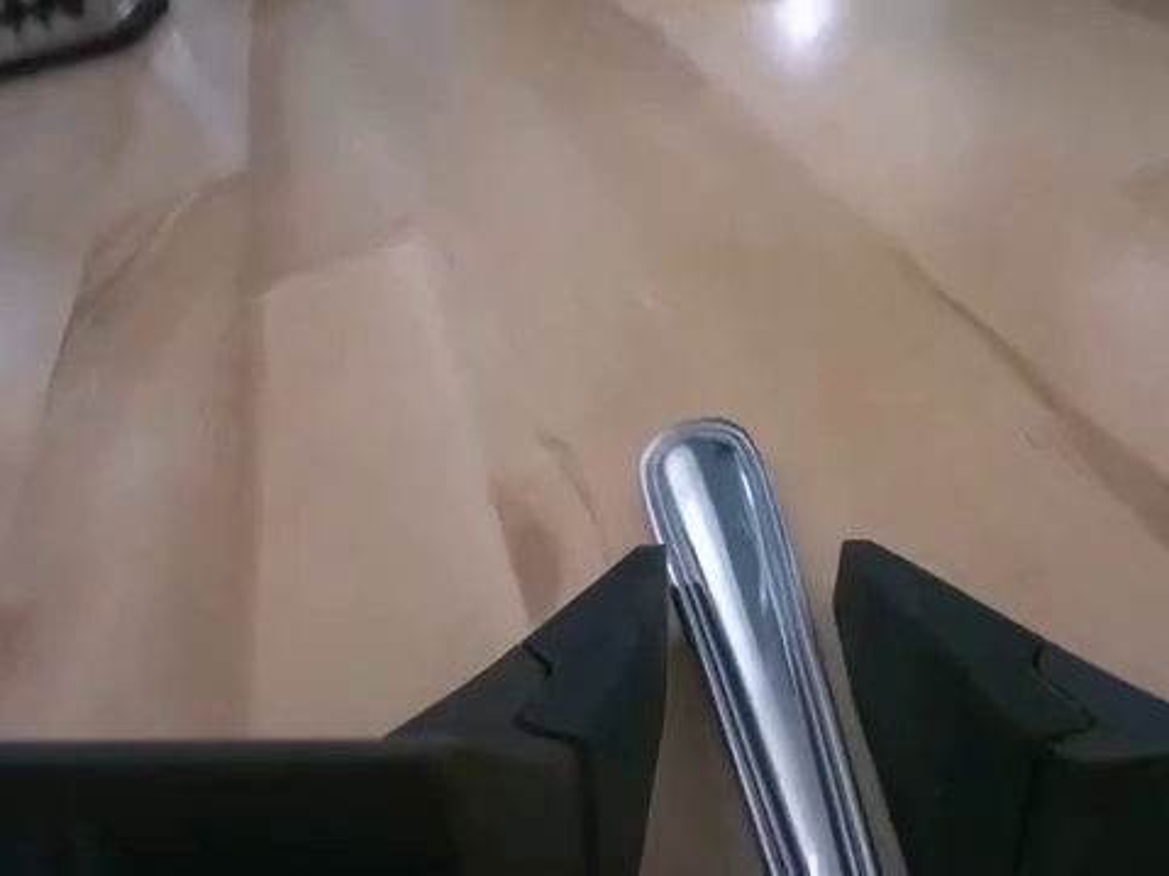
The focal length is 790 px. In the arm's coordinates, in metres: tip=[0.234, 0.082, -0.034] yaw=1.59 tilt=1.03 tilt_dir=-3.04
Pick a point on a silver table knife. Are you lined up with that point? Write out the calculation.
Silver table knife: pixel (711, 499)
Going straight down, the gripper lands at: (770, 575)
Error right in the picture: about -0.008 m
Error up in the picture: about 0.009 m
Picture right, in the arm's axes = (cos(yaw), sin(yaw)) = (cos(1.59), sin(1.59)) = (-0.019, 1.000)
Picture up, in the arm's axes = (-sin(yaw), cos(yaw)) = (-1.000, -0.019)
Move = error right * picture right + error up * picture up = -0.008 * (-0.019, 1.000) + 0.009 * (-1.000, -0.019) = (-0.009, -0.008) m
New position = tip + move = (0.234, 0.082) + (-0.009, -0.008) = (0.225, 0.074) m
Length of the move = sqrt((-0.009)^2 + (-0.008)^2) = 0.012 m
Lined up (within 0.02 m)? 0.012 < 0.02, so yes
